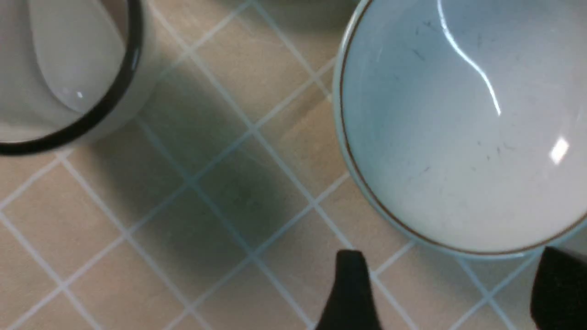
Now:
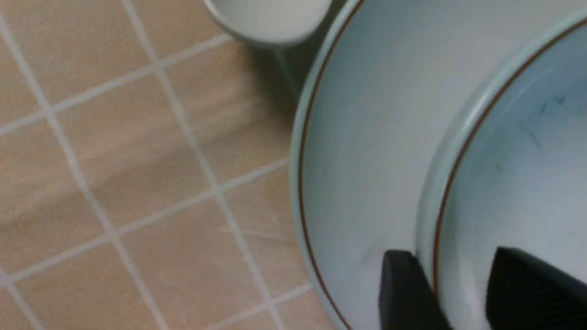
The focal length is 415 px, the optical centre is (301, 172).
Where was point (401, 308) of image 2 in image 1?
on the gripper
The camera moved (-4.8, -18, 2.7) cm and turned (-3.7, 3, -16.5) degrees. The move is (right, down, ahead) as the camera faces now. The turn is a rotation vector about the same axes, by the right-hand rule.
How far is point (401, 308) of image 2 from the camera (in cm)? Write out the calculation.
In image 1: it moves with the camera, so can't triangulate
Estimated depth ≈ 9.2 cm
